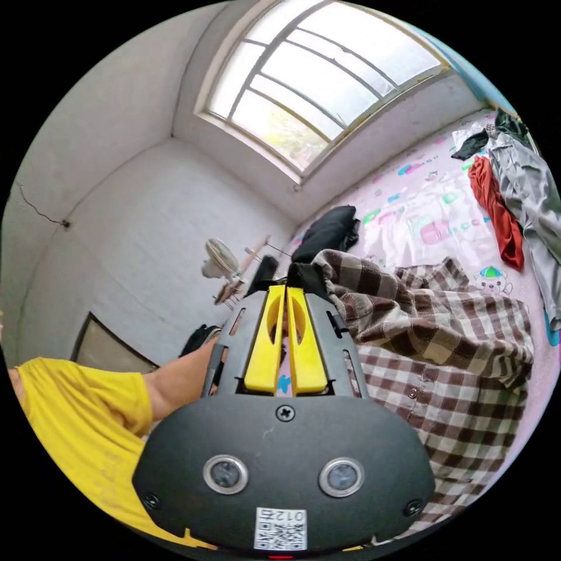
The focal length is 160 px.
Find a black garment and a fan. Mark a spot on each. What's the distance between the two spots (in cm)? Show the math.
Black garment: pixel (338, 228), depth: about 88.0 cm
Fan: pixel (222, 262), depth: about 88.3 cm
Offset across the image: about 68.8 cm
Depth offset = 88.3 - 88.0 = 0.3 cm
Total distance = sqrt(offset across the image^2 + depth offset^2) = sqrt(68.8^2 + 0.3^2) = 68.8 cm
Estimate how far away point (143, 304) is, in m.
1.37
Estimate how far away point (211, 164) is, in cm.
176.2
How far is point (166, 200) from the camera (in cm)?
147.5
